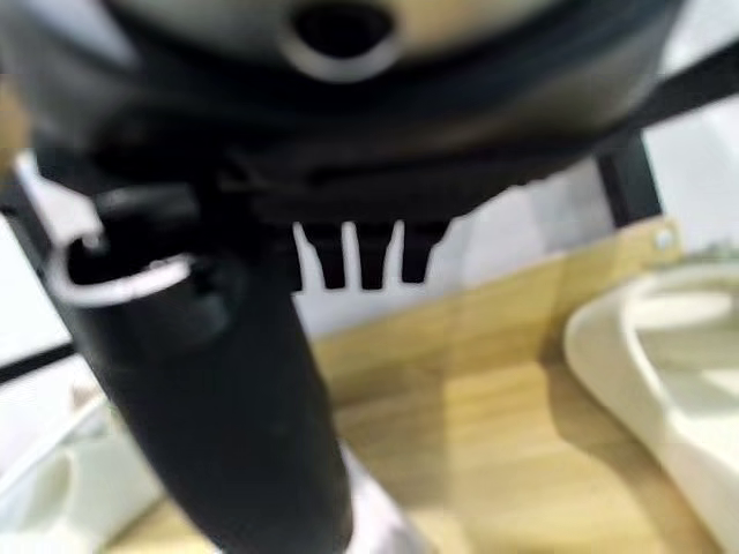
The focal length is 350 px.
> How far is the point at (387,334) from me, looking through this camera?
27.1 cm
> Could you check which is nearer to the camera, the point at (330,494) or the point at (453,336)?
The point at (330,494)
> How far from the point at (460,373) is the point at (480,372)?
1.5 cm
> Is the camera closer to the point at (618,446) than to the point at (460,373)? (Y/N)
Y
> camera to the point at (480,372) distance pls
25.3 cm
> distance camera the point at (491,297)
24.4 cm
